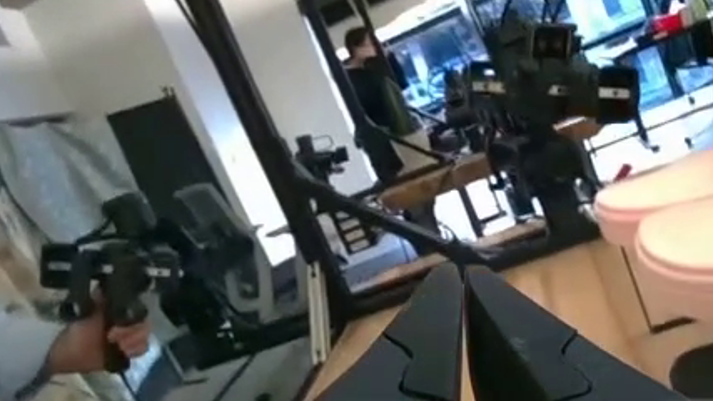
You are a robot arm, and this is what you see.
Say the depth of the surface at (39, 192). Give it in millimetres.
About 2888 millimetres from the camera.
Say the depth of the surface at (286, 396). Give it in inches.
Close to 26.9 inches.
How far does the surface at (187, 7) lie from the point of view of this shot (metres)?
Maybe 0.779 metres.
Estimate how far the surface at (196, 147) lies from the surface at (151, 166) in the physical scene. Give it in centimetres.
Estimated: 27.8 centimetres.
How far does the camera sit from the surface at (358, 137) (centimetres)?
The camera is 206.3 centimetres from the surface at (358, 137).
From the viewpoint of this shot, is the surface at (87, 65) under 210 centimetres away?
no
